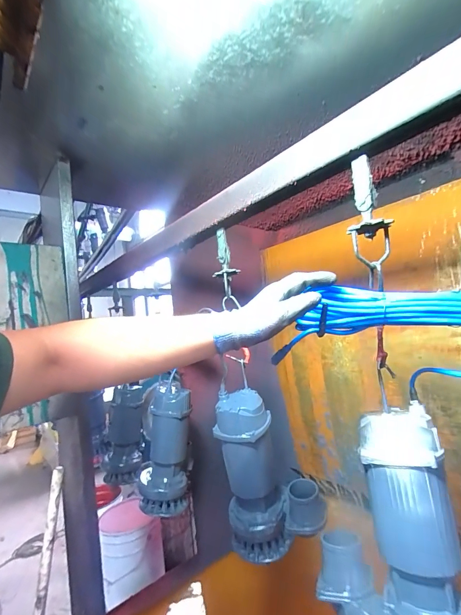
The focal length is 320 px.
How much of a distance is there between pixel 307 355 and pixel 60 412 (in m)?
1.084

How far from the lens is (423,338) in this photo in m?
1.174

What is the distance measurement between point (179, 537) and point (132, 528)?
0.281 metres

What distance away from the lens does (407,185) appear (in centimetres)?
138.4

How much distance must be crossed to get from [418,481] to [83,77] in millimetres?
1043

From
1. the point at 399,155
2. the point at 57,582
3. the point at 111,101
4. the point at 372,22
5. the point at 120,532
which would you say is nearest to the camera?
the point at 372,22

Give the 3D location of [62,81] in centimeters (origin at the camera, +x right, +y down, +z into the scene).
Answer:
(-40.9, -54.9, 76.9)

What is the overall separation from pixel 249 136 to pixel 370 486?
0.971 meters

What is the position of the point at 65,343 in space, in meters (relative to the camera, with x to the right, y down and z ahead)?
(-0.219, 0.048, 0.419)

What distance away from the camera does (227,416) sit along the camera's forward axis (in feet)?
2.451

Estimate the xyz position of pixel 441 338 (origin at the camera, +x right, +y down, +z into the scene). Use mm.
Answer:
(757, 112, 1133)

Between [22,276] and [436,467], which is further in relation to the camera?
[22,276]

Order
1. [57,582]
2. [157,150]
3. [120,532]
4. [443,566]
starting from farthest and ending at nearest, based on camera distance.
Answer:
[57,582], [120,532], [157,150], [443,566]

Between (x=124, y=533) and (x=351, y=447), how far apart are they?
1.094 meters

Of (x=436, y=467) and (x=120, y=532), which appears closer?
(x=436, y=467)

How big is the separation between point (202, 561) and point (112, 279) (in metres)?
1.345

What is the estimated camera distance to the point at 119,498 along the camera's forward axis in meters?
1.704

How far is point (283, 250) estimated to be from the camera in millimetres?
1695

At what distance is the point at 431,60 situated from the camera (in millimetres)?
447

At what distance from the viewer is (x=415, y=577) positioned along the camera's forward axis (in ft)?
1.591

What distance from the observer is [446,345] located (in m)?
1.123

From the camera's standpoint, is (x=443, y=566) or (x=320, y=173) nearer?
(x=443, y=566)

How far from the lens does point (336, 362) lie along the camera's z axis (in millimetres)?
1454
